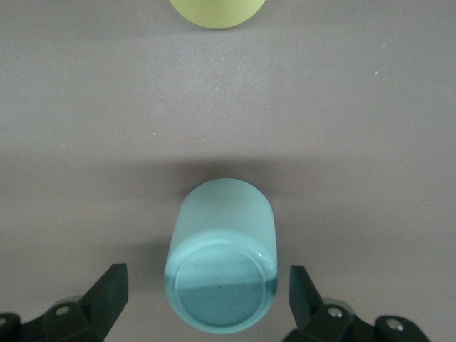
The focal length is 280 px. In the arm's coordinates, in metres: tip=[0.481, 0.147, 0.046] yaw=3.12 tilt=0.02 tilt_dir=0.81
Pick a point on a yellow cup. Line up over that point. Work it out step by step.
Yellow cup: pixel (206, 13)
Spot straight below the gripper: (211, 272)
Gap right in the image: about -0.002 m
Gap up in the image: about 0.159 m
Image right, in the arm's axes = (cos(yaw), sin(yaw)) = (cos(3.12), sin(3.12)) = (-1.000, 0.022)
Image up, in the arm's axes = (-sin(yaw), cos(yaw)) = (-0.022, -1.000)
Move = gap right * image right + gap up * image up = -0.002 * (-1.000, 0.022) + 0.159 * (-0.022, -1.000) = (-0.001, -0.159) m
Target = tip + move = (0.481, 0.147) + (-0.001, -0.159) = (0.480, -0.012) m
Length of the move = sqrt((-0.001)^2 + (-0.159)^2) = 0.159 m
Lined up before the move (within 0.02 m)? 0.159 >= 0.02, so no
